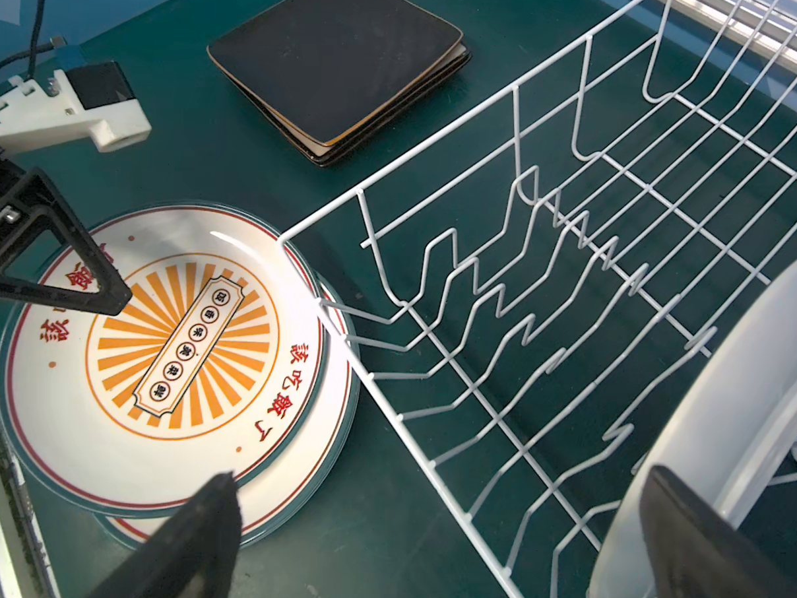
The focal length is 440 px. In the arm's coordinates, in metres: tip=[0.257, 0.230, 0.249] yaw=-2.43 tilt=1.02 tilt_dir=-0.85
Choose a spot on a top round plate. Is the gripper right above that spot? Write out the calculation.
Top round plate: at (177, 356)
Spot straight below the gripper: (434, 517)
Offset right in the picture ≈ -0.196 m
Offset up in the picture ≈ 0.102 m
Picture right, in the arm's axes = (cos(yaw), sin(yaw)) = (cos(-2.43), sin(-2.43)) = (-0.757, -0.653)
Picture up, in the arm's axes = (-sin(yaw), cos(yaw)) = (0.653, -0.757)
Move = offset right · picture right + offset up · picture up = -0.196 · (-0.757, -0.653) + 0.102 · (0.653, -0.757) = (0.215, 0.051) m
New position = tip + move = (0.257, 0.230) + (0.215, 0.051) = (0.472, 0.281) m
Length of the move = √(0.215² + 0.051²) = 0.221 m
Lined up (within 0.02 m)? 0.221 ≥ 0.02, so no
